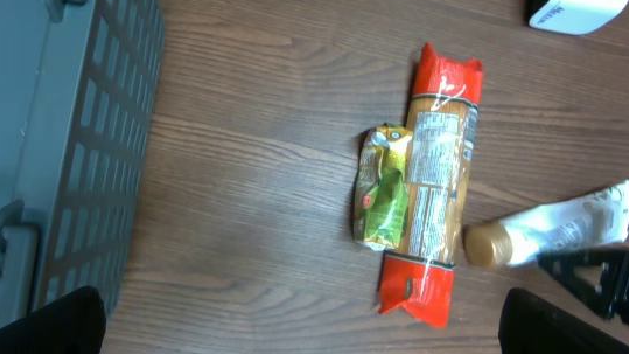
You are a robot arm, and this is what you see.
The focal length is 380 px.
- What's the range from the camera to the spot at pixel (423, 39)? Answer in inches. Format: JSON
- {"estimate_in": 18.4}
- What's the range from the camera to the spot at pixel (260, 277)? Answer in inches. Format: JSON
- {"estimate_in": 16.5}
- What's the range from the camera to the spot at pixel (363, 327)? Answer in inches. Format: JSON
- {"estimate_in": 17.0}
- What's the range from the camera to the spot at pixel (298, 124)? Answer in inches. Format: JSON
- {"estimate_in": 17.3}
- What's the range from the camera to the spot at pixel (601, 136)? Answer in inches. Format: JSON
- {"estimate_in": 19.4}
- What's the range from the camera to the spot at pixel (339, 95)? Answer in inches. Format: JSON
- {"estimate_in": 17.6}
